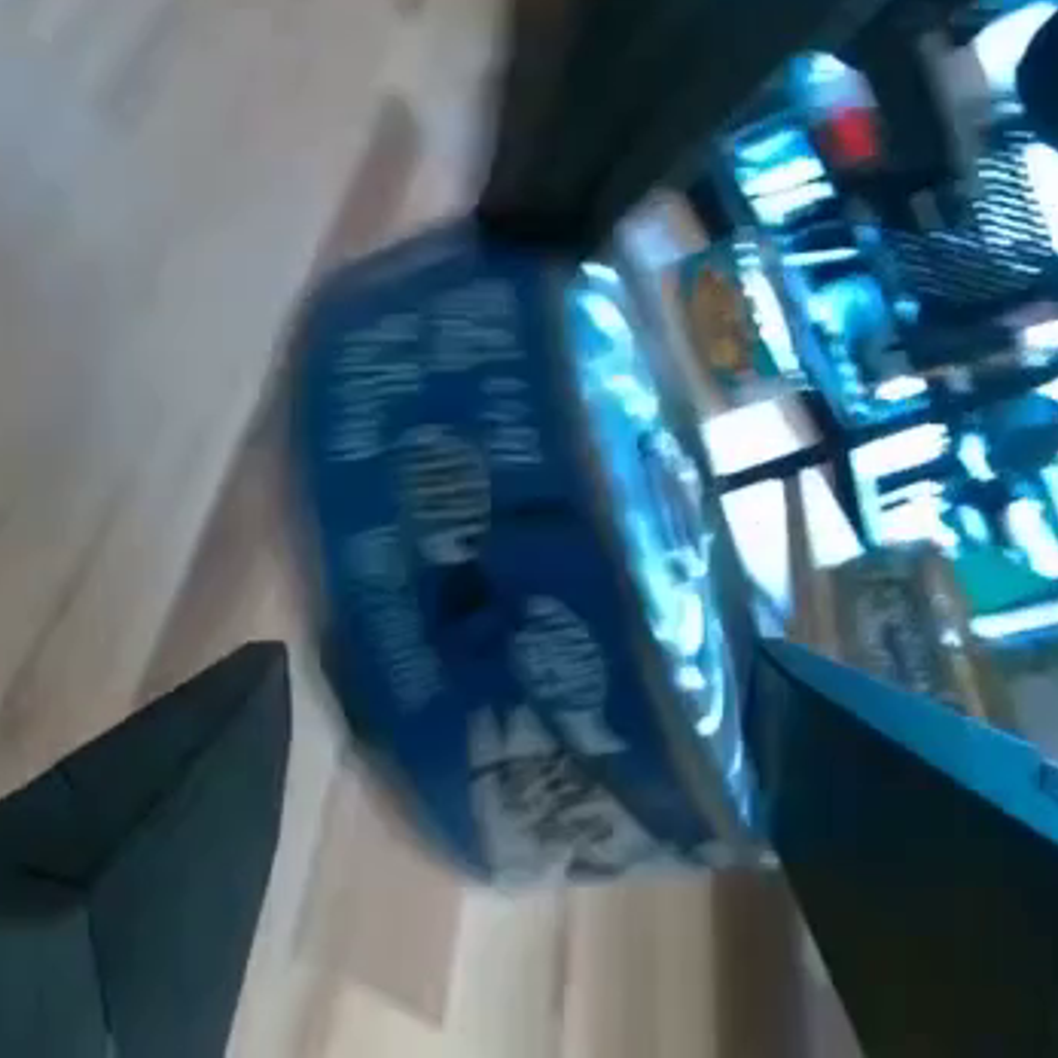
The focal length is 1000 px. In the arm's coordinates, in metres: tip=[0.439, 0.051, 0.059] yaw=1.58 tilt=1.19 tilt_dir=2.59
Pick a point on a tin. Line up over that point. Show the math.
Tin: pixel (507, 583)
Spot straight below the gripper: (131, 790)
Error right in the image ~ -0.022 m, after correcting for the viewing angle (in raw pixels, the point is right of the landing spot)
Error up in the image ~ -0.001 m
Image right, in the arm's axes = (cos(yaw), sin(yaw)) = (cos(1.58), sin(1.58)) = (-0.009, 1.000)
Image up, in the arm's axes = (-sin(yaw), cos(yaw)) = (-1.000, -0.009)
Move = error right * image right + error up * image up = -0.022 * (-0.009, 1.000) + (-0.001) * (-1.000, -0.009) = (0.001, -0.022) m
New position = tip + move = (0.439, 0.051) + (0.001, -0.022) = (0.440, 0.029) m
Distance to move = sqrt(0.001**2 + (-0.022)**2) = 0.022 m
Lined up before the move (within 0.02 m)? 0.022 >= 0.02, so no
